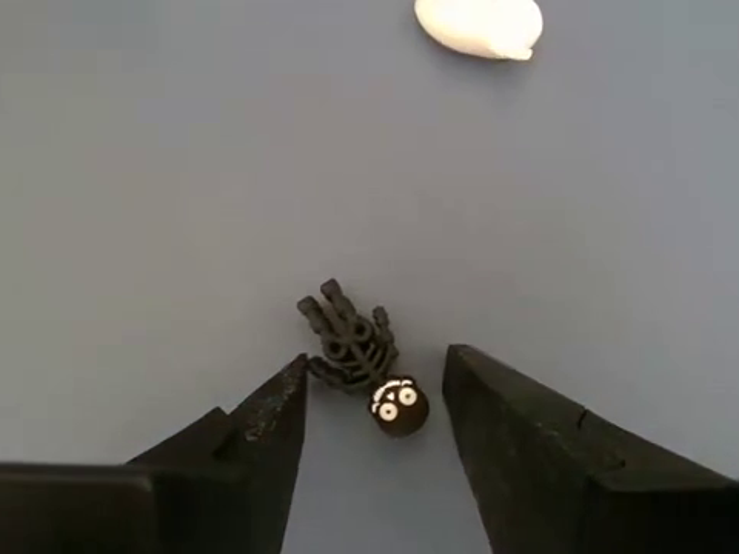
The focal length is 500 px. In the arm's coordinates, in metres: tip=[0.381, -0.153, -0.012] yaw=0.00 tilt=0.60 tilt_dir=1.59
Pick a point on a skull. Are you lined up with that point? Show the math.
Skull: at (399, 403)
Where the gripper would land if it went straight down: (369, 369)
Gap right in the picture ≈ 0.005 m
Gap up in the picture ≈ -0.008 m
Picture right, in the arm's axes = (cos(yaw), sin(yaw)) = (cos(0.00), sin(0.00)) = (1.000, 0.000)
Picture up, in the arm's axes = (-sin(yaw), cos(yaw)) = (0.000, 1.000)
Move = gap right × picture right + gap up × picture up = 0.005 × (1.000, 0.000) + (-0.008) × (0.000, 1.000) = (0.005, -0.008) m
New position = tip + move = (0.381, -0.153) + (0.005, -0.008) = (0.386, -0.161) m
Length of the move = √(0.005² + (-0.008)²) = 0.009 m
Lined up (within 0.02 m)? 0.009 < 0.02, so yes
